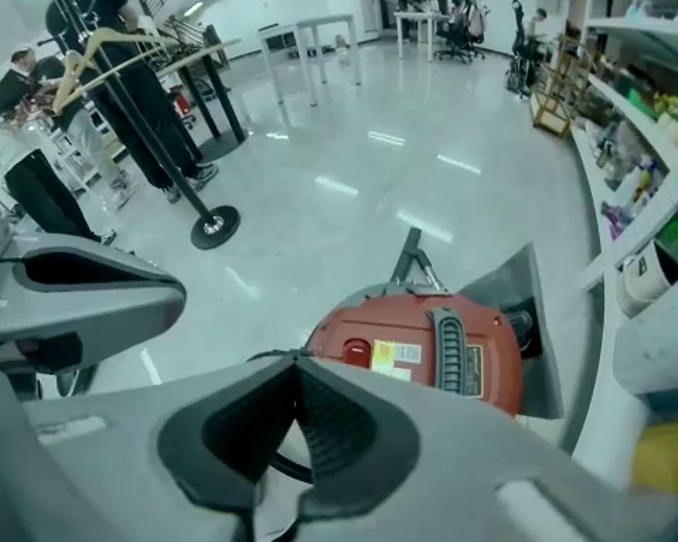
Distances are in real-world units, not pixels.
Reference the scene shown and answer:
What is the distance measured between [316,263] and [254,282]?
0.256m

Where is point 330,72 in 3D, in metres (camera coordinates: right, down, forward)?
(0.002, -2.733, 2.279)

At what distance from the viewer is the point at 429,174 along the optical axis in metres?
1.012

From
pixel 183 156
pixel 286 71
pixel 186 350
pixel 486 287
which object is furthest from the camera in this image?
pixel 286 71

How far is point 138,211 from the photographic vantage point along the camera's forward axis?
1146 millimetres

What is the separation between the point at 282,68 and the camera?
117.10 inches

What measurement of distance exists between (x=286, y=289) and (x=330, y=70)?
3.381m

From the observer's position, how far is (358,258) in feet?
2.648

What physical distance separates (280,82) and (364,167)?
8.601 ft

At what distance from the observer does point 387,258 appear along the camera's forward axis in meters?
0.797

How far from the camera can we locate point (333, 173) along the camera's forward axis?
1081mm

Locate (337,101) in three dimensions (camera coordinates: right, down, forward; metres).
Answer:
(0.045, -1.561, 1.643)

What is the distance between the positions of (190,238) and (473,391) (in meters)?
1.220

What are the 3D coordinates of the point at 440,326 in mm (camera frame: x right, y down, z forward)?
(107, 58, 218)

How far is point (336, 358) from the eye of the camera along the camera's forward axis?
0.253 metres

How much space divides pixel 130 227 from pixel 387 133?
192.7 centimetres

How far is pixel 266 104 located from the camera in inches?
73.43

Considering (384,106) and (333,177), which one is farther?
(384,106)

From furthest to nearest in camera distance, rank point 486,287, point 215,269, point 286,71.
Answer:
point 286,71 → point 215,269 → point 486,287

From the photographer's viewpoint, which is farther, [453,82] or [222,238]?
[453,82]

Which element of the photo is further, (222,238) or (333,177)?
(333,177)

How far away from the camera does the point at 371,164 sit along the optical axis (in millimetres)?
1088

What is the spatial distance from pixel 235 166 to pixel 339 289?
116.0 centimetres
